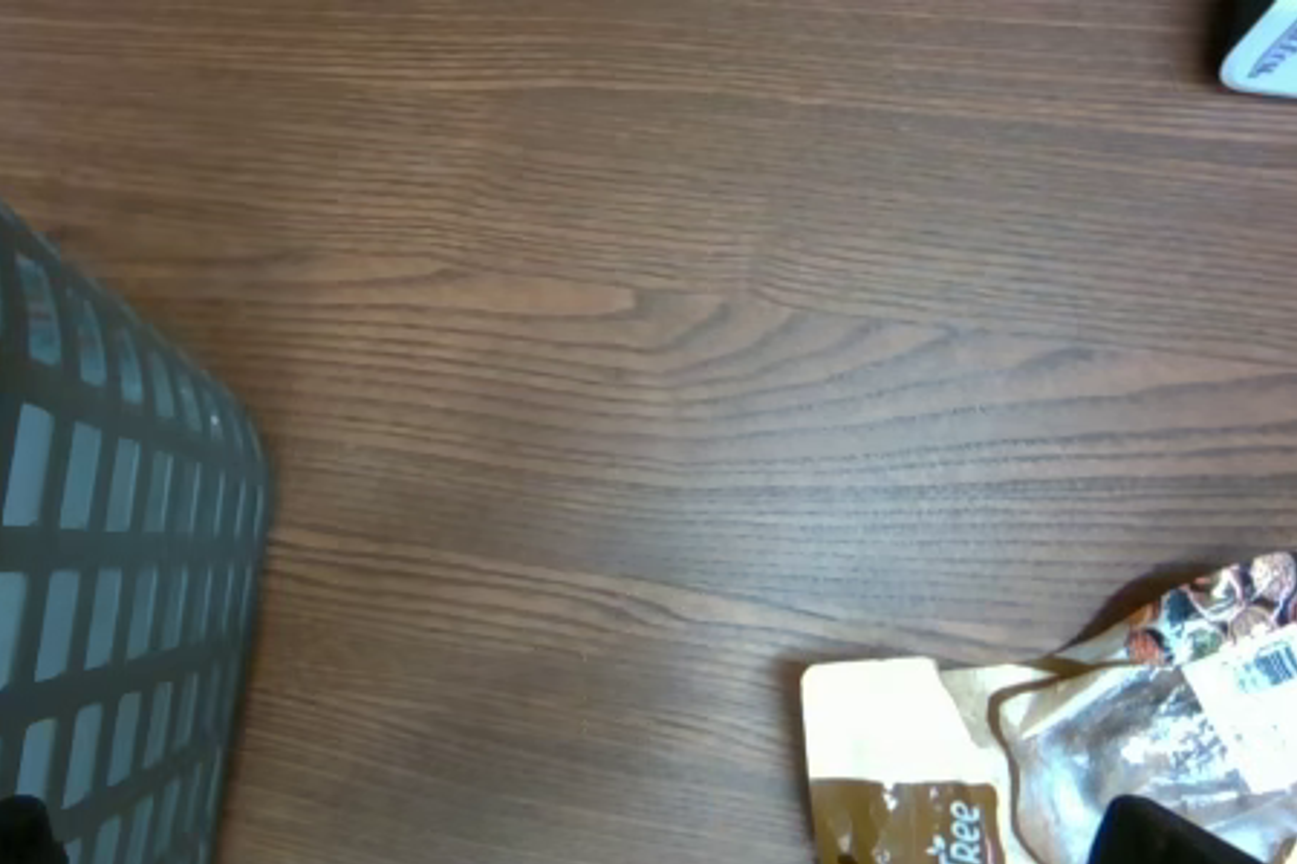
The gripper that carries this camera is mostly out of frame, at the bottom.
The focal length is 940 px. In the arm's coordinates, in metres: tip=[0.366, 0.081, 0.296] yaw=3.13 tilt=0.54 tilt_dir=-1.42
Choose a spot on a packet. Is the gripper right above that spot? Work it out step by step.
Packet: at (1206, 712)
Going straight down, the gripper lands at: (591, 658)
Gap right in the picture: about 0.221 m
Gap up in the picture: about -0.012 m
Picture right, in the arm's axes = (cos(yaw), sin(yaw)) = (cos(3.13), sin(3.13)) = (-1.000, 0.012)
Picture up, in the arm's axes = (-sin(yaw), cos(yaw)) = (-0.012, -1.000)
Move = gap right * picture right + gap up * picture up = 0.221 * (-1.000, 0.012) + (-0.012) * (-0.012, -1.000) = (-0.221, 0.015) m
New position = tip + move = (0.366, 0.081) + (-0.221, 0.015) = (0.145, 0.096) m
Distance to move = sqrt((-0.221)^2 + 0.015^2) = 0.222 m
Lined up (within 0.02 m)? 0.222 >= 0.02, so no
